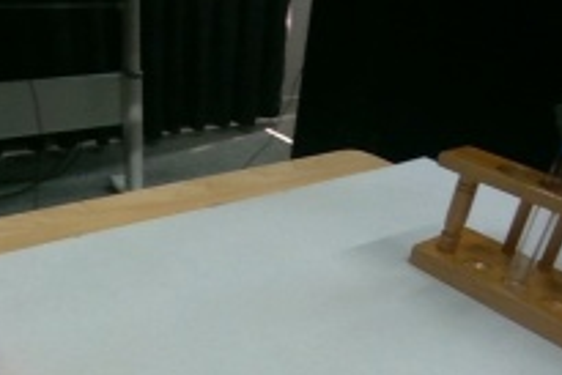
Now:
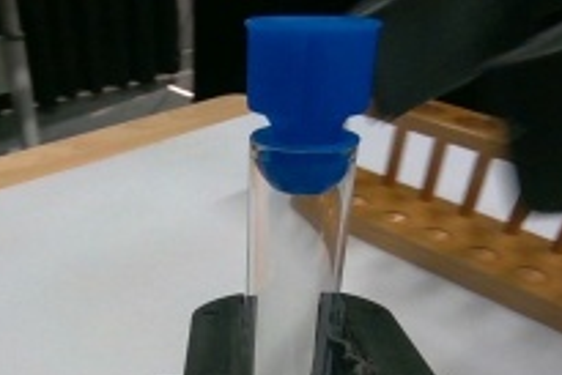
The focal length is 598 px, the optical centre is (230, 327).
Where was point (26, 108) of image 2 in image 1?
[135, 139]
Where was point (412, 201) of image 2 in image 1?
[531, 270]
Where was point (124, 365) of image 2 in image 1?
out of view
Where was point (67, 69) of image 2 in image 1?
[174, 107]
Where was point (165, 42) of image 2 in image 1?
[270, 88]
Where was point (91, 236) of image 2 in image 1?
[230, 272]
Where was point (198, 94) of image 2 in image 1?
[300, 141]
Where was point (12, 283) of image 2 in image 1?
[162, 306]
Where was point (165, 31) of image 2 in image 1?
[271, 78]
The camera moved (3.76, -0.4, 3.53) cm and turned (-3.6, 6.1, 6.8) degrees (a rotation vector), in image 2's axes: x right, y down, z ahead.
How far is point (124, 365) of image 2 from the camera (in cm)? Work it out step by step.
Same point in image 1: out of view, so can't triangulate
Depth by eye ≈ 28.4 cm
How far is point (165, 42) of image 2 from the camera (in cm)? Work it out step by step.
Same point in image 1: (270, 88)
Lens distortion: small
With the camera's turn undone = (270, 88) rotated by (3.6, -6.1, -6.8) degrees = (175, 44)
Shift in x = 175 − 165 = 10 px
Pixels from centre = 175 − 230 = -55 px
Depth = (focal length × move right − pixels from centre × move ahead) / shift = (598 × 3.76 − (-55) × 3.53) / 10 = (2248.48 − (-194.15)) / 10 = 2442.63 / 10 = 244.3 cm
